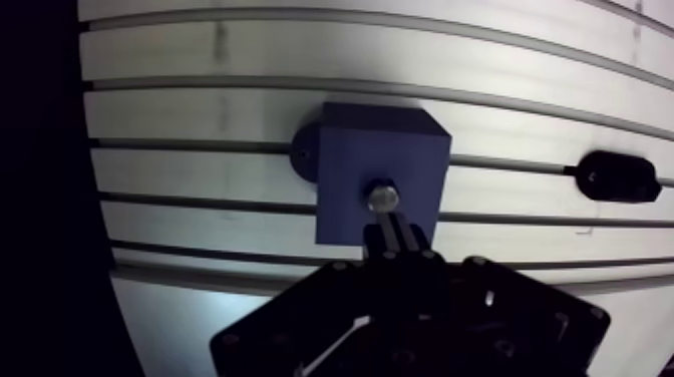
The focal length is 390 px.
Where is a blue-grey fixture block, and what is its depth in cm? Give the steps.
Pixel: (382, 141)
Edge pixels: (318, 173), (443, 179)
Size in the image = √((443 - 318)² + (179 - 173)²) = 125 px
True size ≈ 7.3 cm
Depth = focal length · true size / size in the image = 390 · 7.3 / 125 = 22.8 cm
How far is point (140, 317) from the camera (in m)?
0.351
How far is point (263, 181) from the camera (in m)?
0.298
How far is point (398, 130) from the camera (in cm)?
21.2
